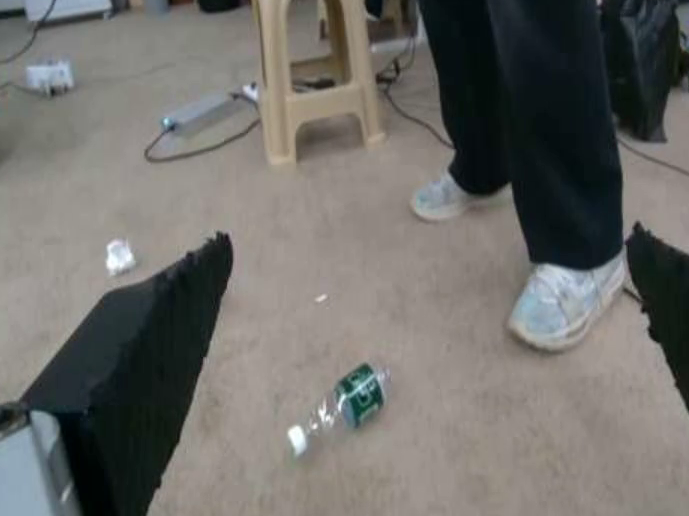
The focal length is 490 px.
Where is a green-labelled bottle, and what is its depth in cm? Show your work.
Location: (341, 407)
Opposite edges: (326, 397), (353, 428)
Size in pixels = sqrt((353 - 326)^2 + (428 - 397)^2) = 41 px
True size ≈ 6.6 cm
Distance from the camera = focal length * true size / size in pixels = 490 * 6.6 / 41 = 78.9 cm
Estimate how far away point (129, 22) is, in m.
3.505
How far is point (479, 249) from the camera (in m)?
1.110
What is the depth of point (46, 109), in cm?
212.4
